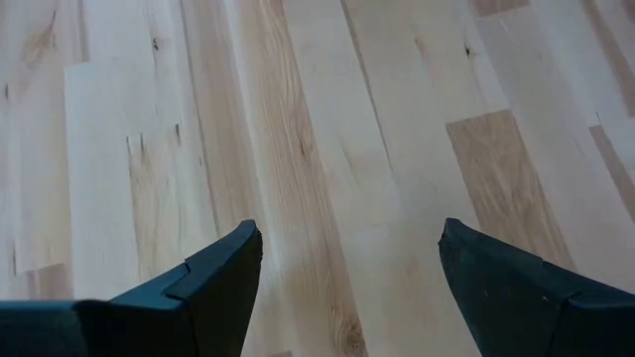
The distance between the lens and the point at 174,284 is 0.064 m.
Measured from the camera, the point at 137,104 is 0.234 m away.
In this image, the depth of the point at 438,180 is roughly 0.208 m.
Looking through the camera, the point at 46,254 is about 0.210 m away.
